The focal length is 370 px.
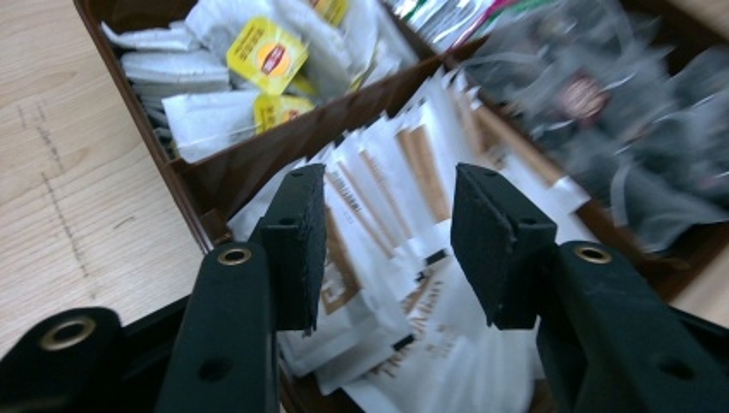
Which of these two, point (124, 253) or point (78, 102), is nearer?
point (124, 253)

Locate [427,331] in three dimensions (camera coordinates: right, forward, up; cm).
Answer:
(2.1, 12.8, -4.3)

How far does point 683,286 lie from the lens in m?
0.12

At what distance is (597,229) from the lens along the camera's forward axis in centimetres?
13.8

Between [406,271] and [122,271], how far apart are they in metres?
0.13

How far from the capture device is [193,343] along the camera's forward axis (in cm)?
5.5

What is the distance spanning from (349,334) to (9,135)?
8.08 inches

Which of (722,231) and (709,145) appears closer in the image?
(722,231)

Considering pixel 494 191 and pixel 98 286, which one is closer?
pixel 494 191

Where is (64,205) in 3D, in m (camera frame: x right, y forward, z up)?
(-0.143, 0.176, 0.001)

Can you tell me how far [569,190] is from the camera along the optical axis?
0.461 ft

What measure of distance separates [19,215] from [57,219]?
0.02m

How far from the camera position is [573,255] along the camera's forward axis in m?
0.07

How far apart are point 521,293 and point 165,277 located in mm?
149

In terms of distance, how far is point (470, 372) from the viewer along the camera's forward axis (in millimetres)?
114

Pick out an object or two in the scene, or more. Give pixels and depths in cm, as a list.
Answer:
- white sachets (385, 214): 14.5 cm

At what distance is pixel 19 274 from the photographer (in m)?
0.16

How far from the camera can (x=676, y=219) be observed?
5.36 inches
